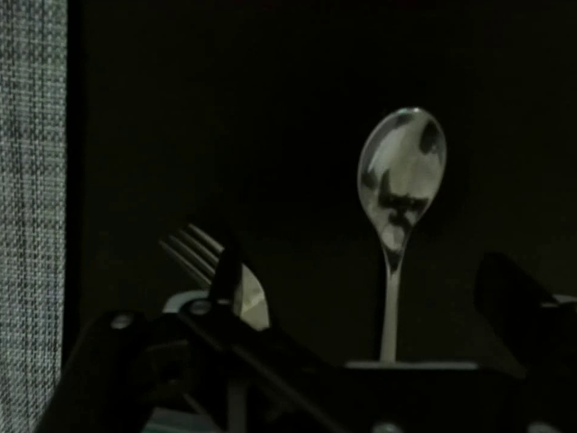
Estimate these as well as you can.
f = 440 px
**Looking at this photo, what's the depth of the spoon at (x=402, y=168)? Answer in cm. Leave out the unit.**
17.8

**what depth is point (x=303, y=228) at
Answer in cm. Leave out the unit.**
19.3

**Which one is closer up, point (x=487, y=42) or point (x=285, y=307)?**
point (x=487, y=42)

